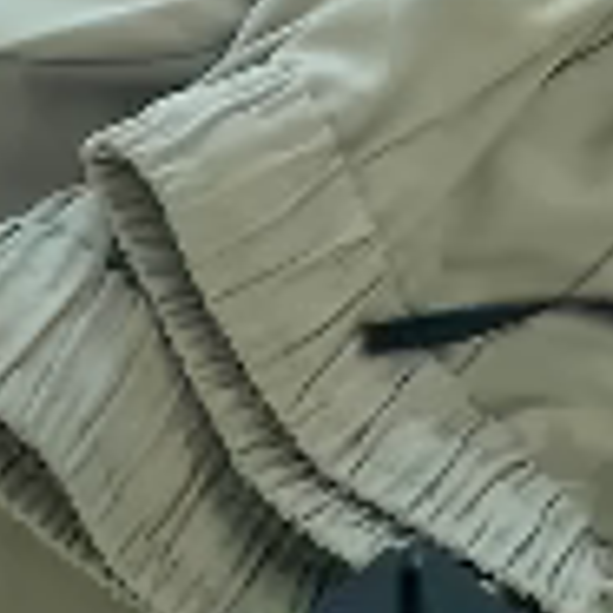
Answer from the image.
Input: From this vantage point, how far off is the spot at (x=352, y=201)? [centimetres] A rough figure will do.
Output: 38
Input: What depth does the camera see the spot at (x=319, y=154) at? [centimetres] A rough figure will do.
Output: 37
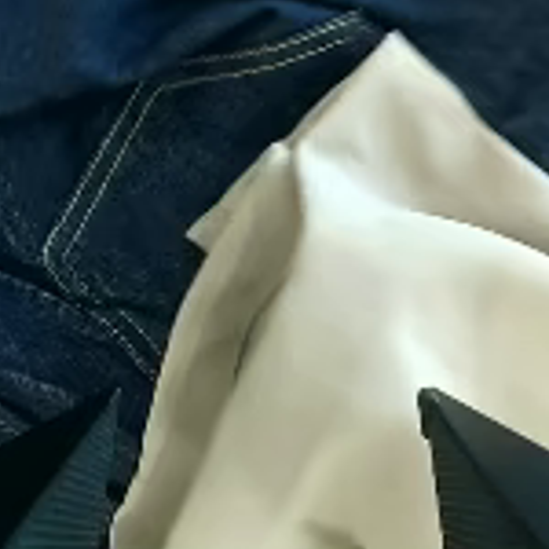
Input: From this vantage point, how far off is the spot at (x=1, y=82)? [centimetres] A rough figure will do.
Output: 25
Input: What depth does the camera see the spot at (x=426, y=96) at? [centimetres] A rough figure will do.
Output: 28
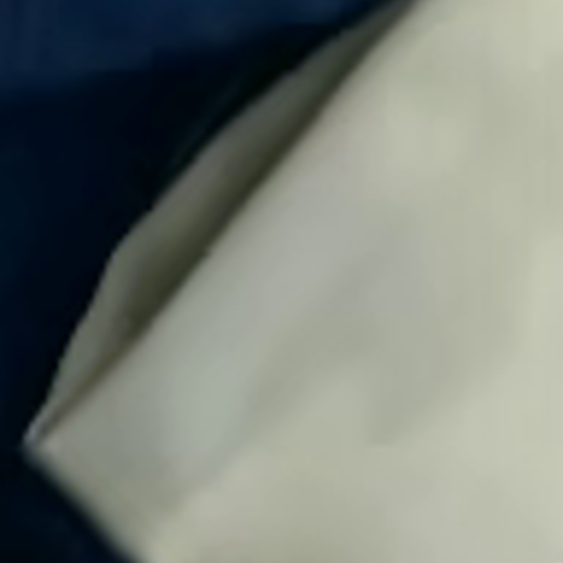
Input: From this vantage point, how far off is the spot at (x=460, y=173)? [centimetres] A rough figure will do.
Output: 19
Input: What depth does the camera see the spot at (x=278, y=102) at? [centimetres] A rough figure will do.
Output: 17
